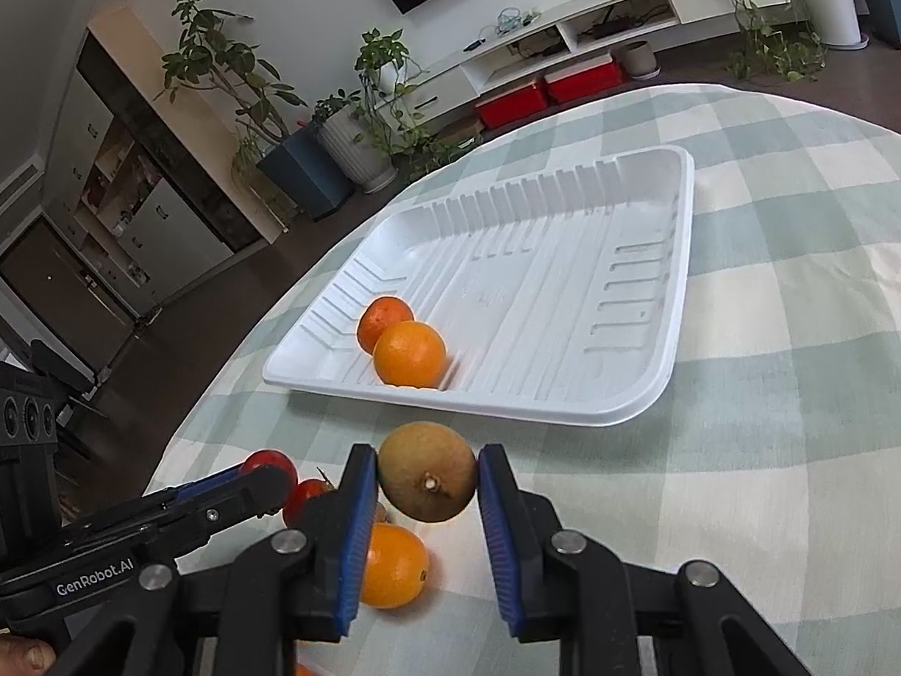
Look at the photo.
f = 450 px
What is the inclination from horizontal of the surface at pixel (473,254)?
0 degrees.

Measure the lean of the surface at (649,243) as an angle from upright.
88 degrees.

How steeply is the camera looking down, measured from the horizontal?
34 degrees.

